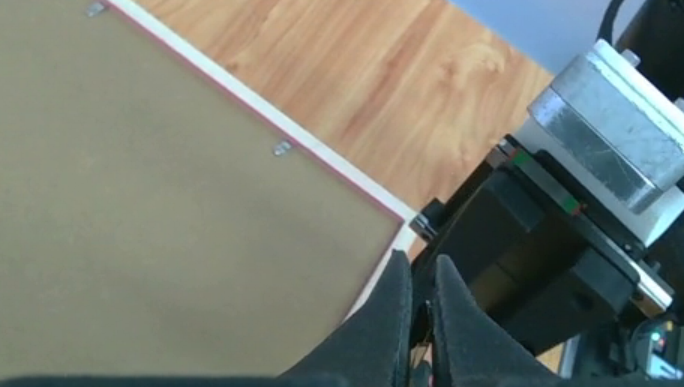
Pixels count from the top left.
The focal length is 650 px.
point (x=48, y=99) distance from viewpoint - 47.4 centimetres
distance from point (x=645, y=329) to point (x=48, y=99) - 52.0 centimetres
closest between point (x=629, y=123) and point (x=183, y=62) - point (x=629, y=123)
distance from camera to point (x=581, y=134) - 16.7 centimetres
which nearer point (x=339, y=8) vs point (x=645, y=329) - point (x=645, y=329)
